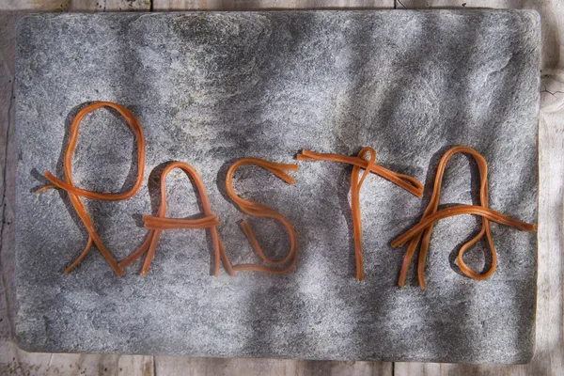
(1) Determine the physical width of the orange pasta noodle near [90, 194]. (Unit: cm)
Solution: I'd say 5.5 cm.
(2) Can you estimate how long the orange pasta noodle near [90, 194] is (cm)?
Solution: Around 10.0 cm, longest side.
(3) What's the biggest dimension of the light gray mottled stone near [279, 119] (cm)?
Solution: It measures roughly 30.0 cm.
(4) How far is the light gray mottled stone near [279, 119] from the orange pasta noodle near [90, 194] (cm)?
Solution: Just about 11.7 cm.
